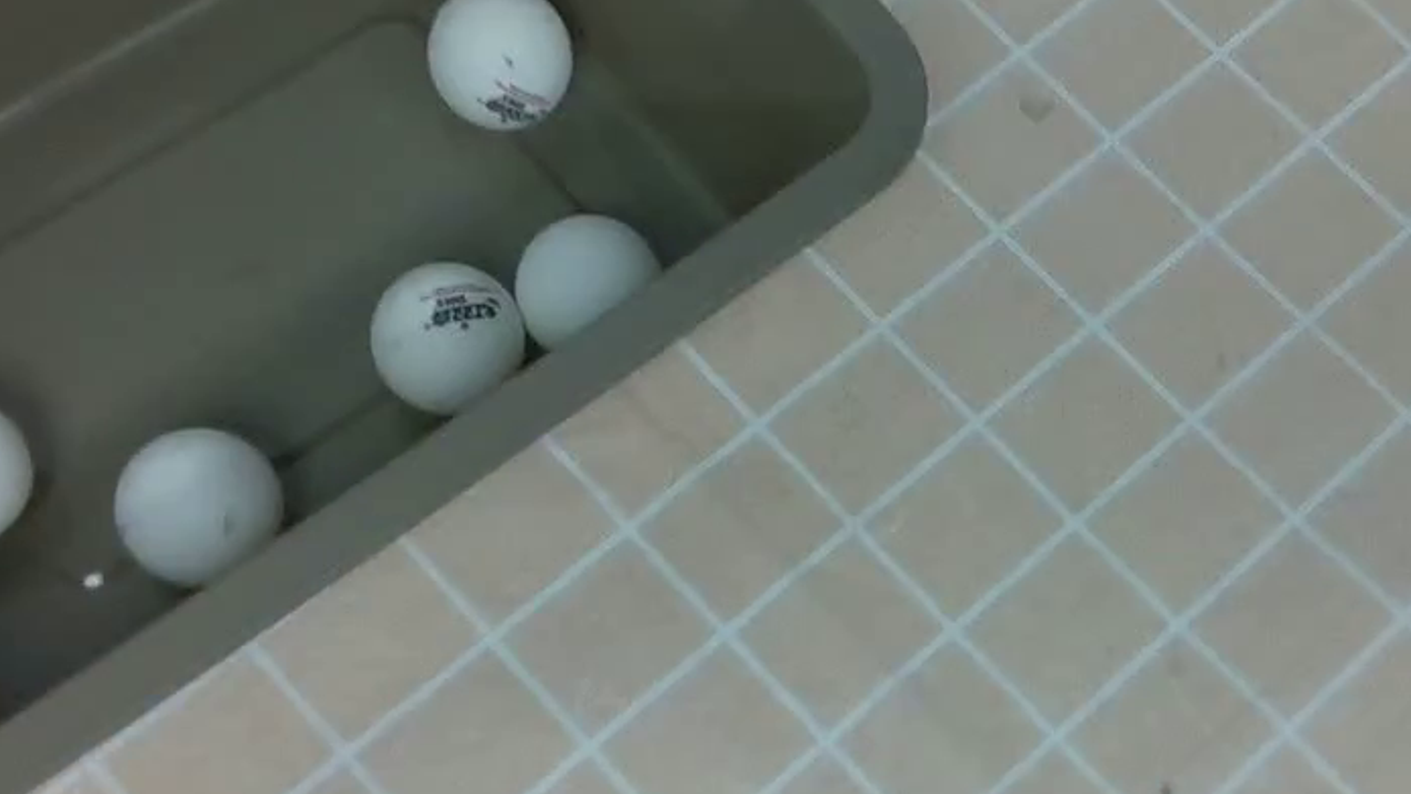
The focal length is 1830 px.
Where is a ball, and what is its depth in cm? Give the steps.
Location: (494, 33)
Endpoints: (429, 56), (571, 56)
Span in pixels = 571 − 429 = 142 px
Physical span ≈ 3.9 cm
Depth = focal length × physical span / span in pixels = 1830 × 3.9 / 142 = 50.3 cm
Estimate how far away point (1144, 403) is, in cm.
51.8
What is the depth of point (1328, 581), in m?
0.50
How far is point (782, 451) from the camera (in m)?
0.51
